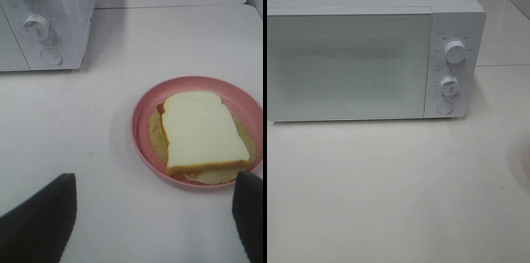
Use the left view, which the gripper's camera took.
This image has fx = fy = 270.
Given the gripper's current pointing direction, how far ahead of the fingertips is the sandwich @ column 201, row 137? A rough figure will do. Spell it out. Answer: Twenty-three centimetres.
Estimate the camera's range to the pink plate @ column 144, row 113. A rough figure will do. Spell it out. Answer: Forty-five centimetres.
What side-to-side motion aligns the claw with the pink plate @ column 144, row 113? A rough figure will do. Spell it out. Answer: Left by one centimetre.
Which way is the sandwich @ column 201, row 137 from the gripper, left or right? Answer: Right.
